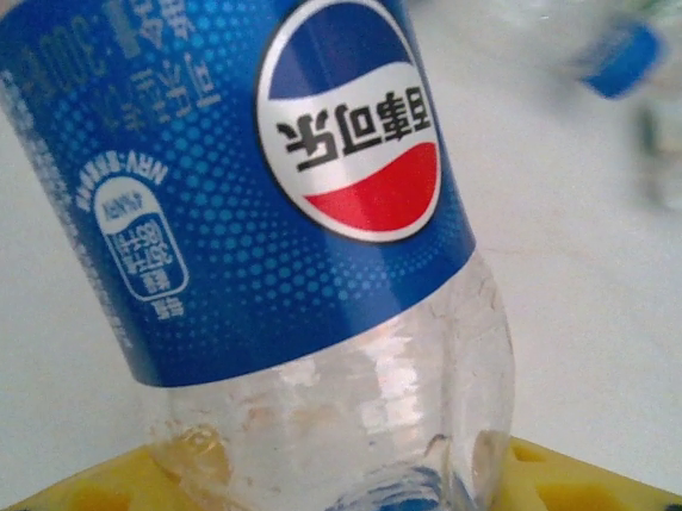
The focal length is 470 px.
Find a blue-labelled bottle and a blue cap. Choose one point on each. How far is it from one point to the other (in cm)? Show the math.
Blue-labelled bottle: pixel (239, 157), depth ≈ 6.2 cm
Blue cap: pixel (620, 60), depth ≈ 19.2 cm
Difference across the image ≈ 15.1 cm
Depth difference = 19.2 - 6.2 = 13.0 cm
Straight-line distance = sqrt(difference across the image^2 + depth difference^2) = sqrt(15.1^2 + 13.0^2) = 19.9 cm
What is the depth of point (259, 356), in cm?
6.7
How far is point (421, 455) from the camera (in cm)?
6.9
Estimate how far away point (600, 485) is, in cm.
7.0
